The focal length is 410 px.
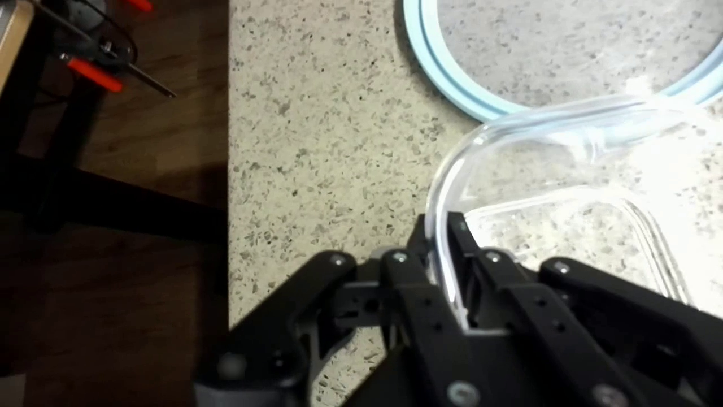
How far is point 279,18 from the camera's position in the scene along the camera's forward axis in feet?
0.928

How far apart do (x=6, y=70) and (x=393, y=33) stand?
468 mm

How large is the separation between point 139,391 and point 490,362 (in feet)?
4.435

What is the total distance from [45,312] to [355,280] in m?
1.603

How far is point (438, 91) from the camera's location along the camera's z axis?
24.2 centimetres

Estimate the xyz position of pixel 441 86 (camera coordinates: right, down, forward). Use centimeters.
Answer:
(4.4, -6.8, 23.9)

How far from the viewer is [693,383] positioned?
9.2 cm

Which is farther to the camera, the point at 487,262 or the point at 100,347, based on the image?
the point at 100,347

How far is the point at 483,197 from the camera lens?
221 millimetres

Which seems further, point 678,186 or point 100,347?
point 100,347

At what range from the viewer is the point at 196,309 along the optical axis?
1173mm

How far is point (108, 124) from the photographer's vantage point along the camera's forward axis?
4.552ft

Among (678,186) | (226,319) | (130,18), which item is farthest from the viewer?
(130,18)

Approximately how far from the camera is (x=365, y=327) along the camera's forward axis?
0.121 m

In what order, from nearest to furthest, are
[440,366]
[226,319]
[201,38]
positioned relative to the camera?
[440,366]
[226,319]
[201,38]

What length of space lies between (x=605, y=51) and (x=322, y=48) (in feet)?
0.540

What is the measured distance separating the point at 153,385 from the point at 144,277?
305mm

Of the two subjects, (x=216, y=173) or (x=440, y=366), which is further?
(x=216, y=173)

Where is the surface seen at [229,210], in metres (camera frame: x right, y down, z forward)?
(-0.087, 0.004, 0.266)

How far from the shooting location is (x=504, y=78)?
0.766ft

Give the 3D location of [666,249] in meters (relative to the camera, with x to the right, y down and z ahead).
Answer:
(0.143, 0.021, 0.196)

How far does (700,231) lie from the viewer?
0.193 meters

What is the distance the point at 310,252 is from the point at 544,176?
0.443 feet
